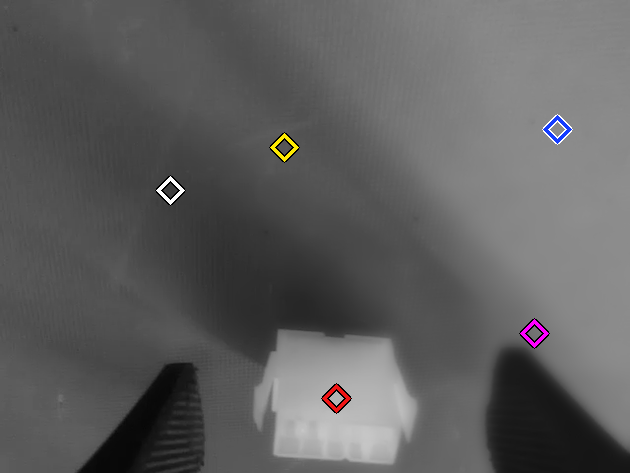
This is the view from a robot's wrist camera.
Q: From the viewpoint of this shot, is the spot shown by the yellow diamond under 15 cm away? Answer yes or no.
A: yes
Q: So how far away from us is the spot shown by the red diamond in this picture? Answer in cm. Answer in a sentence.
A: From the viewpoint of this photo, the spot shown by the red diamond is 11.0 cm away.
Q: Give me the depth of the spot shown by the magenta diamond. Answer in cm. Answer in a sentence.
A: The distance from the camera to the spot shown by the magenta diamond is 12.7 cm.
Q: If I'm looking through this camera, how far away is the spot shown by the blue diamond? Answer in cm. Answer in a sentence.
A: In camera coordinates, the spot shown by the blue diamond has a depth of 10.6 cm.
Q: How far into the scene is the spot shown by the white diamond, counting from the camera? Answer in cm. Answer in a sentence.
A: The z-distance from the camera to the spot shown by the white diamond is 11.1 cm.
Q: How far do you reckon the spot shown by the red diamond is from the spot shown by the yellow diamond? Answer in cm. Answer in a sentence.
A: The distance separating the spot shown by the red diamond and the spot shown by the yellow diamond is roughly 4.7 cm.
